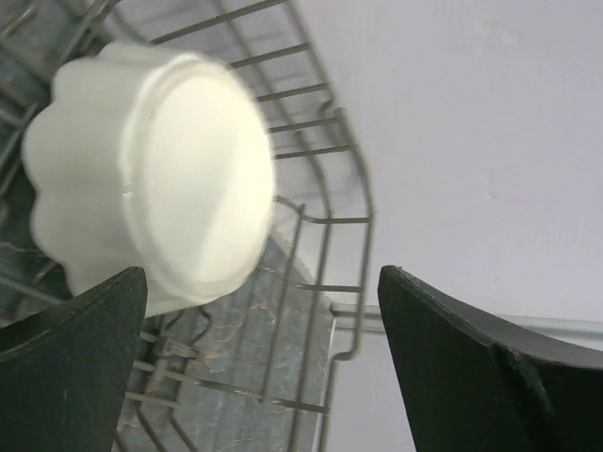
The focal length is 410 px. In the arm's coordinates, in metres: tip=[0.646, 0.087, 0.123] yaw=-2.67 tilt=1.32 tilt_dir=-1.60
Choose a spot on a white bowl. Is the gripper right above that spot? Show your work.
White bowl: pixel (147, 159)
Spot straight below the gripper: (181, 273)
Gap right in the picture ≈ -0.028 m
Gap up in the picture ≈ 0.040 m
Picture right, in the arm's axes = (cos(yaw), sin(yaw)) = (cos(-2.67), sin(-2.67)) = (-0.891, -0.454)
Picture up, in the arm's axes = (-sin(yaw), cos(yaw)) = (0.454, -0.891)
Move = gap right × picture right + gap up × picture up = -0.028 × (-0.891, -0.454) + 0.040 × (0.454, -0.891) = (0.043, -0.023) m
Goal = tip + move = (0.646, 0.087) + (0.043, -0.023) = (0.689, 0.064) m
Distance to move = √(0.043² + (-0.023)²) = 0.049 m
Lined up (within 0.02 m)? 0.049 ≥ 0.02, so no
